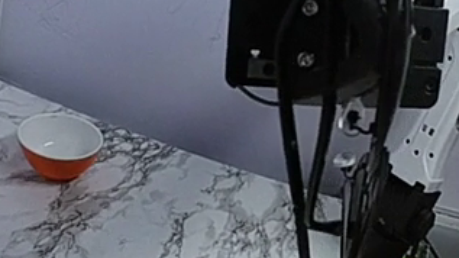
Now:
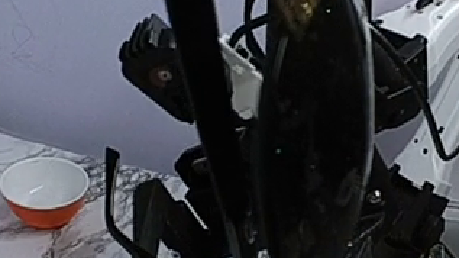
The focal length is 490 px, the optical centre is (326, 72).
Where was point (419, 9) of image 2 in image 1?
moved
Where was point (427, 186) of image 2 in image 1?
[418, 186]
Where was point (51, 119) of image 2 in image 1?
[69, 83]
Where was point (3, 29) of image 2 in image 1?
out of view
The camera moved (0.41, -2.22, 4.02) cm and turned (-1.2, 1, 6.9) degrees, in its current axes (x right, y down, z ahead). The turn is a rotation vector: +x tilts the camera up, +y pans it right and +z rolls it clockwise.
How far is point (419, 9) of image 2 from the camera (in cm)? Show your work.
Match in image 1: it moved, so can't triangulate
Depth by eye ≈ 42.3 cm
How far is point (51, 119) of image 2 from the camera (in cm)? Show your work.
Match in image 1: (69, 83)
Lens distortion: too large to triangulate
Depth by eye ≈ 76.4 cm
